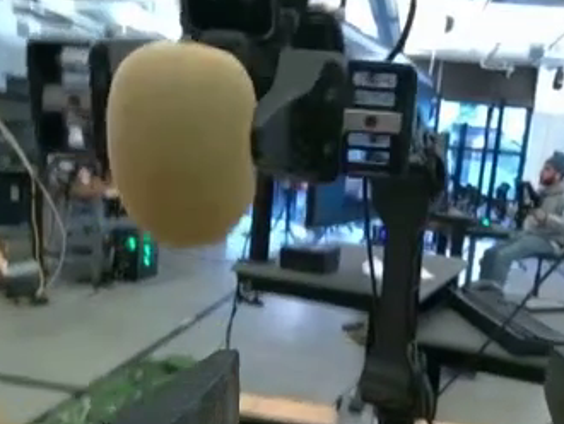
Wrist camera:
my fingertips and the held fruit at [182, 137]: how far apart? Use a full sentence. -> The gap from the gripper tips to the held fruit at [182, 137] is around 111 millimetres.
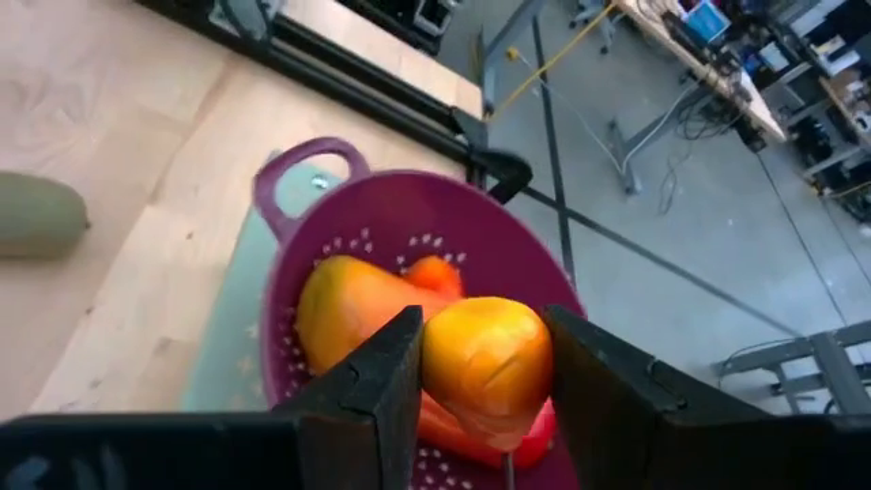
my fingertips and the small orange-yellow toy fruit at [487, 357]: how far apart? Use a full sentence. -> The gap from the gripper tips to the small orange-yellow toy fruit at [487, 357] is around 21 millimetres.
